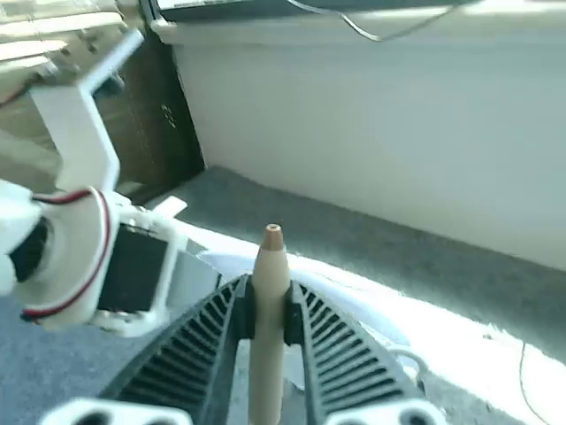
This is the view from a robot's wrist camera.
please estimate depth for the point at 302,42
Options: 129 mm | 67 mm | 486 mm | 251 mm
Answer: 486 mm
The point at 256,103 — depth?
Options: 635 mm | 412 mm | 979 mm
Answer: 635 mm
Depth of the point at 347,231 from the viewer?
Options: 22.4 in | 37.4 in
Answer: 22.4 in
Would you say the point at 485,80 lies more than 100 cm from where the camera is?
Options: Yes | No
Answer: No
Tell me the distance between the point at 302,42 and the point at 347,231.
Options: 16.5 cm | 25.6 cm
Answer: 25.6 cm
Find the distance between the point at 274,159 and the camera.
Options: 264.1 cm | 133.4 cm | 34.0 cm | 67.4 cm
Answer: 67.4 cm
